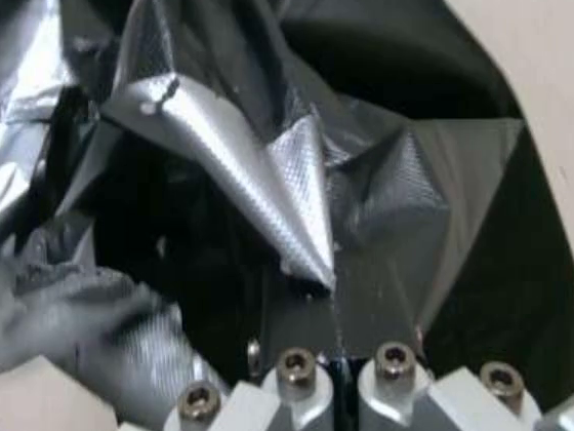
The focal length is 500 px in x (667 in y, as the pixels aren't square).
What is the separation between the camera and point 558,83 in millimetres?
396

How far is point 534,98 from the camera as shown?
1.325 feet

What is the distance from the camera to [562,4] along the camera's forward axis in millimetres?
379

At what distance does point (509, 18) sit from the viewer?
39.3cm

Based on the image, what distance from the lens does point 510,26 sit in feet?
1.293
